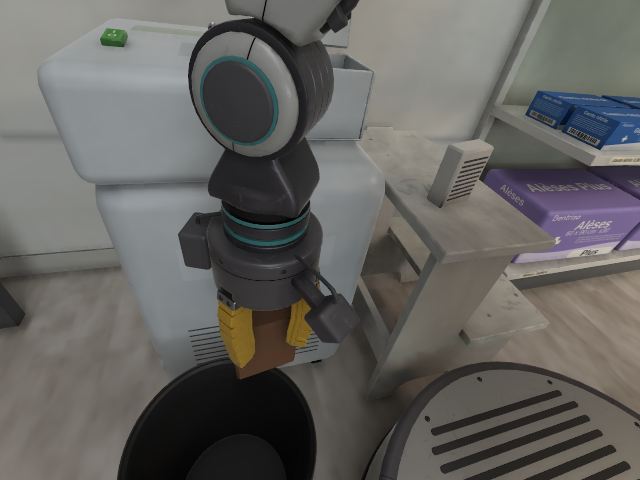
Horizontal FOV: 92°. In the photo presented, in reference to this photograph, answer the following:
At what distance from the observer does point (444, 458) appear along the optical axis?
434mm

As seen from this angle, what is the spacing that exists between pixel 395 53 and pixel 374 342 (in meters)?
0.695

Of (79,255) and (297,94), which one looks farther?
(79,255)

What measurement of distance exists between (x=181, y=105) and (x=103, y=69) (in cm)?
6.4

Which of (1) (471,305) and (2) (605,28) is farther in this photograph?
(2) (605,28)

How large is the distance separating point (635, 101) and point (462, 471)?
1.112m

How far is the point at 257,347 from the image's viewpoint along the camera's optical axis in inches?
12.82

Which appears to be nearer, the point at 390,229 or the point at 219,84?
the point at 219,84

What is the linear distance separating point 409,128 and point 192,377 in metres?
0.841

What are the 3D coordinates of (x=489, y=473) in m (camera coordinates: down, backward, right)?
(0.322, -0.426, 0.234)

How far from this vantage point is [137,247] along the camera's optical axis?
15.01 inches

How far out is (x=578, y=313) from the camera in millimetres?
1029

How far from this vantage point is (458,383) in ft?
1.714

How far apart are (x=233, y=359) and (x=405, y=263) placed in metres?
0.763

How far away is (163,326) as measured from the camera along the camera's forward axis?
1.601ft

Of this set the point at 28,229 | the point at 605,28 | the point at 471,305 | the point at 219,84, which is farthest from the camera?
the point at 605,28

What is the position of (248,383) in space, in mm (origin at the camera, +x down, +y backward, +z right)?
(243, -523, -121)

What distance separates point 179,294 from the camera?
0.451 meters

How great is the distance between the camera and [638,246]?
109.7cm

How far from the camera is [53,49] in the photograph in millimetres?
592

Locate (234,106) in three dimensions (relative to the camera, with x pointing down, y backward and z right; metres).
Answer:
(-0.063, -0.147, -0.041)

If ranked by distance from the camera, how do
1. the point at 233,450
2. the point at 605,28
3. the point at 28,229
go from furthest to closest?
the point at 605,28 → the point at 28,229 → the point at 233,450

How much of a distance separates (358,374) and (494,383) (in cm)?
32.9
